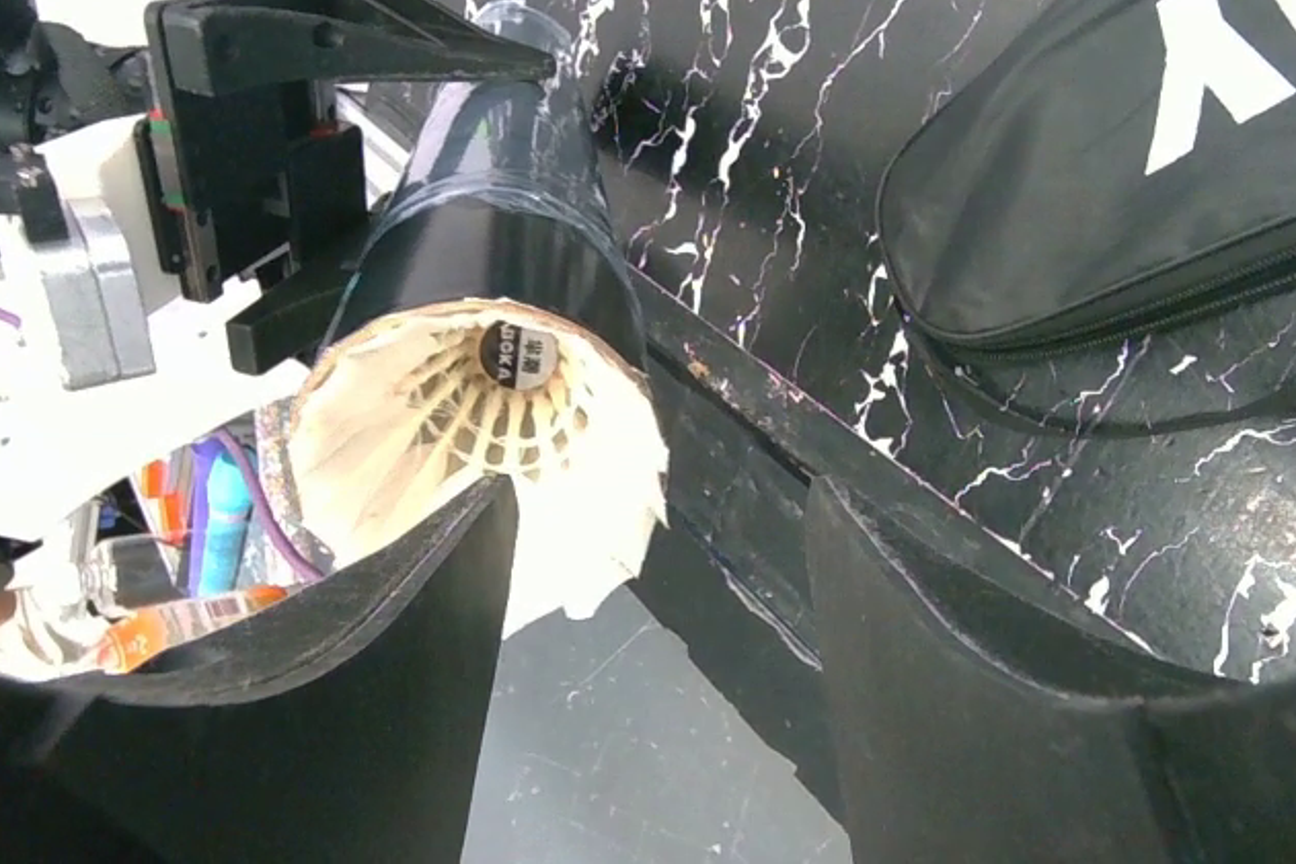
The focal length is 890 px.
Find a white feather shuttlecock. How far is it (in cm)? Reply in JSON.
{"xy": [471, 390], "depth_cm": 16.9}
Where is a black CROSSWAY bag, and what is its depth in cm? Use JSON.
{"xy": [1251, 115], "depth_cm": 26.9}
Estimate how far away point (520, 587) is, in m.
0.166
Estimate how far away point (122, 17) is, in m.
0.624
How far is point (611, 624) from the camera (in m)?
0.503
